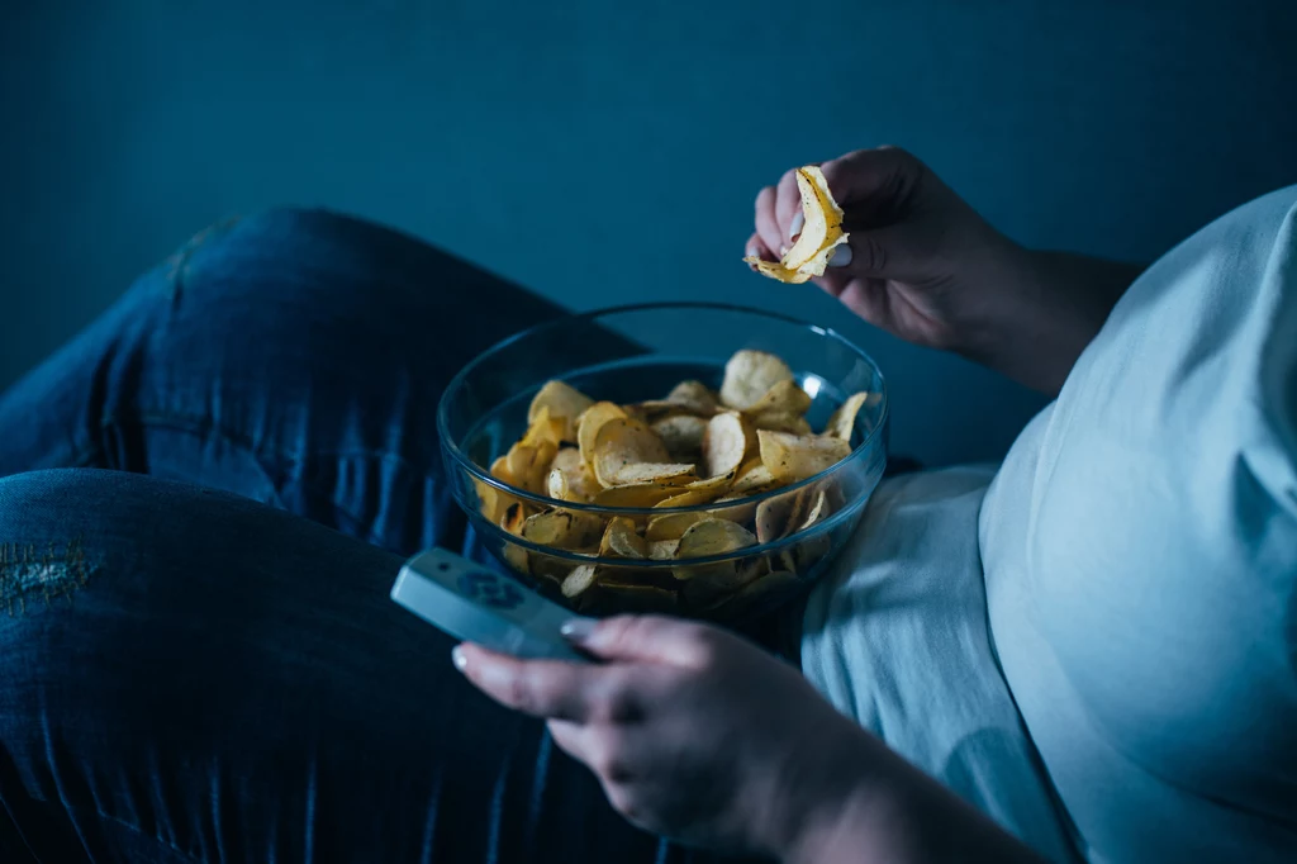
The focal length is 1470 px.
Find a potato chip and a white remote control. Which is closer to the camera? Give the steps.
Potato chip: pixel (811, 233), depth ≈ 71.3 cm
White remote control: pixel (483, 606), depth ≈ 58.8 cm
Comparison: 58.8 < 71.3
Answer: white remote control
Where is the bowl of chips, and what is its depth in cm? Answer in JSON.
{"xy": [666, 455], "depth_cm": 76.9}
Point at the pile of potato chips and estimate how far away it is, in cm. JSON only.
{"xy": [668, 479], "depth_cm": 70.1}
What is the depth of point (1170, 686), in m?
0.566
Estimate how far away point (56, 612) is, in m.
0.655
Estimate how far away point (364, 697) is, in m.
0.645
